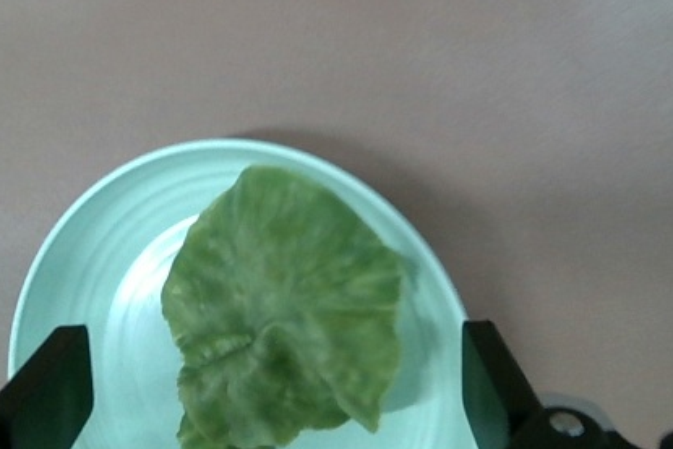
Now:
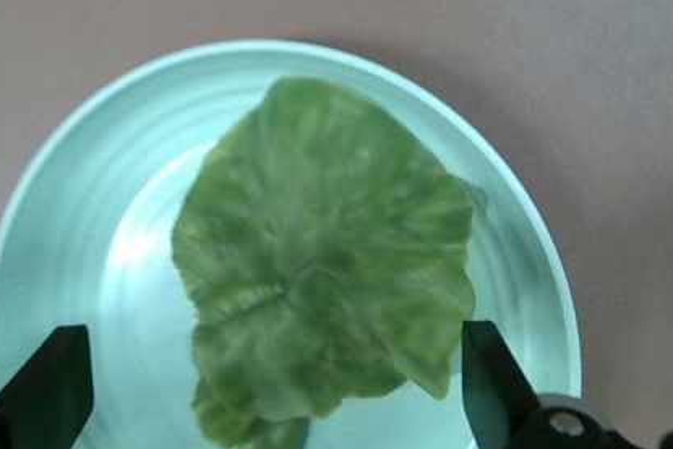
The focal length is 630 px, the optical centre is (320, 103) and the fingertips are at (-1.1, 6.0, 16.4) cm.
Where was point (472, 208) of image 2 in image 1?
[401, 276]
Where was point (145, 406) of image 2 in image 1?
[140, 434]
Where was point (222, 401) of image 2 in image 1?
[202, 431]
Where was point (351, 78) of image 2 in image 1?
[304, 169]
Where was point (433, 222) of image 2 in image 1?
[369, 288]
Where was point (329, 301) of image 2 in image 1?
[287, 351]
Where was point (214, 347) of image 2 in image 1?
[195, 387]
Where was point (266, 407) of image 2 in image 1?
[238, 437]
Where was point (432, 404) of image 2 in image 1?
[370, 436]
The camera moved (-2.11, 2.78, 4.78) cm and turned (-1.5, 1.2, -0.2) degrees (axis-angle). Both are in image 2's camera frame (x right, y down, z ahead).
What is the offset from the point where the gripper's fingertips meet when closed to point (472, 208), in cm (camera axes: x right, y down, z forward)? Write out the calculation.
In image 1: (401, 276)
Lens distortion: small
Corrected for the turn = (401, 276) rotated by (1.5, -1.2, 0.2) degrees = (387, 258)
Disparity in x = 387 - 472 = -85 px
Pixels from centre = 387 - 320 = 67 px
Depth = (focal length * move right - pixels from centre * move ahead) / disparity = (630 * (-2.11) - 67 * 4.78) / (-85) = (-1329.3 - 320.26) / (-85) = -1649.56 / (-85) = 19.4 cm
Right of the camera = (x - centre x) * depth / focal length = (472 - 320) * 19.4 / 630 = 4.7 cm
Down from the camera = (y - centre y) * depth / focal length = (208 - 103) * 19.4 / 630 = 3.2 cm
Offset = (right, down, depth) - fingertips = (4.7, 3.2, 19.4) - (-1.1, 6.0, 16.4) = (5.8, -2.8, 3.0) cm
Between the fingers? no
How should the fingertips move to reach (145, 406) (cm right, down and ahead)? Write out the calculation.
In image 1: (140, 434)
Lens distortion: small
Corrected for the turn = (140, 434) rotated by (1.5, -1.2, 0.2) degrees = (127, 415)
Disparity in x = 127 - 145 = -18 px
Pixels from centre = 127 - 320 = -193 px
Depth = (focal length * move right - pixels from centre * move ahead) / disparity = (630 * (-2.11) - (-193) * 4.78) / (-18) = (-1329.3 - (-922.54)) / (-18) = -406.76 / (-18) = 22.6 cm
Right of the camera = (x - centre x) * depth / focal length = (145 - 320) * 22.6 / 630 = -6.3 cm
Down from the camera = (y - centre y) * depth / focal length = (406 - 103) * 22.6 / 630 = 10.9 cm
Offset = (right, down, depth) - fingertips = (-6.3, 10.9, 22.6) - (-1.1, 6.0, 16.4) = (-5.2, 4.9, 6.2) cm
Between the fingers? no
